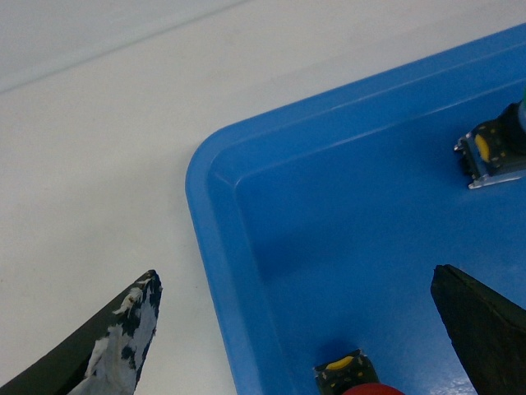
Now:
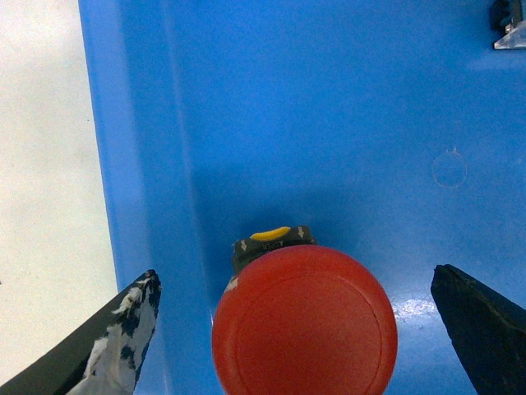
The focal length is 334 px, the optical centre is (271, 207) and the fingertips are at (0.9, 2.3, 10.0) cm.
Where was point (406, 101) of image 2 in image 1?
[415, 237]
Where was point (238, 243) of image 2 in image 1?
[320, 374]
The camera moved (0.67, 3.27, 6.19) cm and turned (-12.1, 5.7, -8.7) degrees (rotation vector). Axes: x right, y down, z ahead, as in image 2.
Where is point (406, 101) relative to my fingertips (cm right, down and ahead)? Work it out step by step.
Same point in image 1: (415, 237)
Lens distortion: small
With the camera's turn undone = (415, 237) rotated by (12.1, -5.7, 8.7) degrees = (376, 185)
Shift in y = 185 - 101 = 84 px
Pixels from centre = 185 - 207 = -22 px
Depth = (focal length * move down - pixels from centre * move ahead) / shift = (334 * 3.27 - (-22) * 6.19) / 84 = (1092.18 - (-136.18)) / 84 = 1228.36 / 84 = 14.6 cm
Right of the camera = (x - centre x) * depth / focal length = (406 - 271) * 14.6 / 334 = 5.9 cm
Down from the camera = (y - centre y) * depth / focal length = (101 - 207) * 14.6 / 334 = -4.6 cm
Offset = (right, down, depth) - fingertips = (5.9, -4.6, 14.6) - (0.9, 2.3, 10.0) = (5.0, -6.9, 4.6) cm
Between the fingers? no
